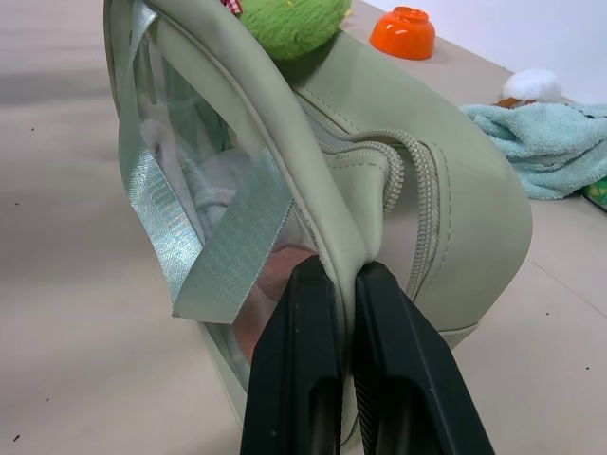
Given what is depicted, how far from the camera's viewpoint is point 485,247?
102mm

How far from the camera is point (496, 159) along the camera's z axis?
107mm

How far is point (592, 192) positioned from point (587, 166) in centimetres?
4.1

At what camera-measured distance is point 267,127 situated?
9.2 cm

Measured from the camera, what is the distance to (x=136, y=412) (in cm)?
18.6

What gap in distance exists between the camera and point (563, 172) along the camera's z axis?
0.36 m

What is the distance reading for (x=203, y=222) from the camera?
0.19m

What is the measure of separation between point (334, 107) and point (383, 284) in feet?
0.27

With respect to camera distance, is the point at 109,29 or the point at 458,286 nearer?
the point at 458,286

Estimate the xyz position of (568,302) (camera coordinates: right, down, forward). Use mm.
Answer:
(203, 57, 281)

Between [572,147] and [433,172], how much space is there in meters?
0.33

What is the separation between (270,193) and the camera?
0.09 metres

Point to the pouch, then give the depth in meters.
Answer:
[446,217], 0.096 meters

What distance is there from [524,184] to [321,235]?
1.193ft

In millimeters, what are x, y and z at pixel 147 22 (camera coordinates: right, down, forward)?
(-62, -83, 151)

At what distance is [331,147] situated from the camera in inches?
4.41

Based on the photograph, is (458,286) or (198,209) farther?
(198,209)

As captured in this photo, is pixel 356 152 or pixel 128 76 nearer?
pixel 356 152
